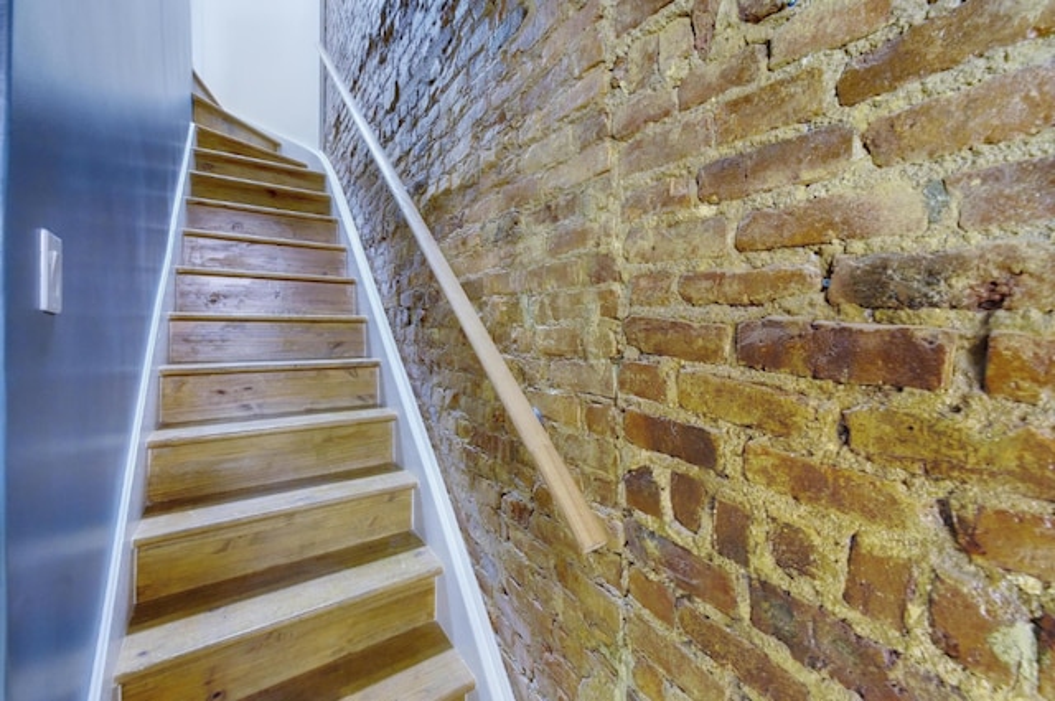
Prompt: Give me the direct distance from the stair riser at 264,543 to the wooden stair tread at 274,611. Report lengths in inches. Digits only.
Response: 7.8

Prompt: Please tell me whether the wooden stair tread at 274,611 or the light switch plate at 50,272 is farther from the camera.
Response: wooden stair tread

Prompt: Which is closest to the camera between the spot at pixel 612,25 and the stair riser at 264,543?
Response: spot at pixel 612,25

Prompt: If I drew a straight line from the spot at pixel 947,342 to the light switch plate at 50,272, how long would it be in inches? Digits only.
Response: 42.4

